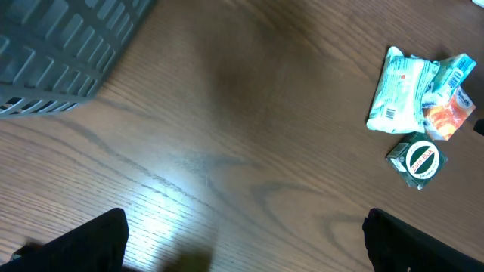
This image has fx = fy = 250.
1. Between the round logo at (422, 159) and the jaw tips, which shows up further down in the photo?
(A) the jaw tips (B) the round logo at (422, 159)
A
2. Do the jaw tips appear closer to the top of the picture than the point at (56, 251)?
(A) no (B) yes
B
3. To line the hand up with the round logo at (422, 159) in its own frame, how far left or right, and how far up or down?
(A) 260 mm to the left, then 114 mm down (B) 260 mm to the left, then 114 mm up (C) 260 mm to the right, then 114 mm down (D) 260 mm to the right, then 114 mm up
C
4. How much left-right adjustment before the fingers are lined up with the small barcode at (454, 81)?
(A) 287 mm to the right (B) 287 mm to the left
A
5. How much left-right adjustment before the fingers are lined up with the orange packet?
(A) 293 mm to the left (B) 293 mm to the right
B
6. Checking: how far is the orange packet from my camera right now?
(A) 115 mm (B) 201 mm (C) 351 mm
C
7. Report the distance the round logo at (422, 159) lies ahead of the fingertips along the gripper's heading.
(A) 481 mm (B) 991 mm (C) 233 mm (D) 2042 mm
C
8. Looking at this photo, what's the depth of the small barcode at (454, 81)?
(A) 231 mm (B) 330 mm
B
